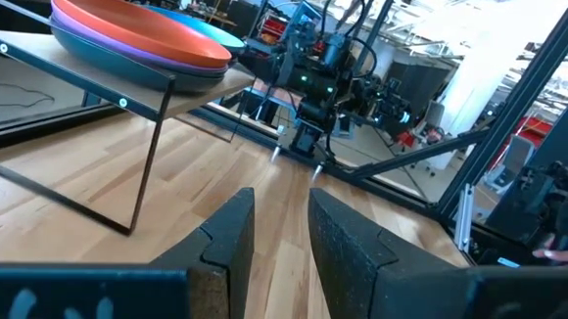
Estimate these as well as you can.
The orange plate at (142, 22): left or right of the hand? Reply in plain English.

To line up with the orange plate at (142, 22), the gripper must shift left.

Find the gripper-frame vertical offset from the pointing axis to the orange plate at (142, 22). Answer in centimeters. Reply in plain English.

The up/down offset of the orange plate at (142, 22) from the tool axis, in the gripper frame, is 7.1 centimeters up.

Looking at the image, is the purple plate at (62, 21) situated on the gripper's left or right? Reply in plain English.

The side of the gripper that the purple plate at (62, 21) is on is the left.

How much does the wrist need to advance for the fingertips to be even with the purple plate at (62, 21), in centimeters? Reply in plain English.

Depth-wise, along the approach, the purple plate at (62, 21) lies in front of the fingers by 25.6 centimeters.

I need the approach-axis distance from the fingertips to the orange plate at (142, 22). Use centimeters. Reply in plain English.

Depth-wise, along the approach, the orange plate at (142, 22) lies in front of the fingers by 40.4 centimeters.

